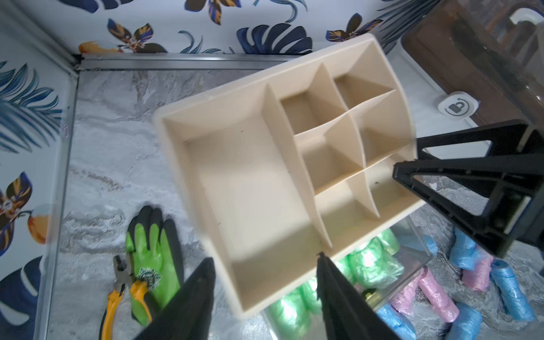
(1) How much approach distance remains between the fingertips and the organiser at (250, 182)? I need it in cm. Number only.
Solution: 9.4
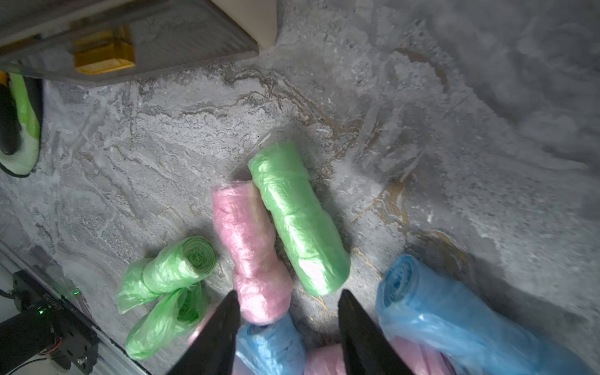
(2) How much approach distance remains between the fingertips and the pink roll at (253, 253)? I need it in cm. Number only.
Solution: 5.5
